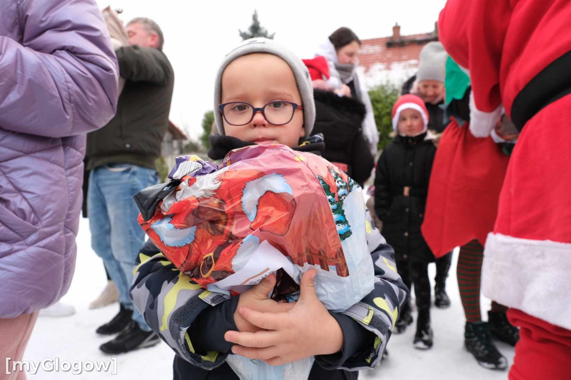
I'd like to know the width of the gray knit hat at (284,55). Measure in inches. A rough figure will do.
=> ~7 in.
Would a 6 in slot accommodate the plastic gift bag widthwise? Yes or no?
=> No.
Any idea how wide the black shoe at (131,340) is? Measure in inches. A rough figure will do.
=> ~4 in.
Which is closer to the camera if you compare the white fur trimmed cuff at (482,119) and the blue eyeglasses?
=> The blue eyeglasses.
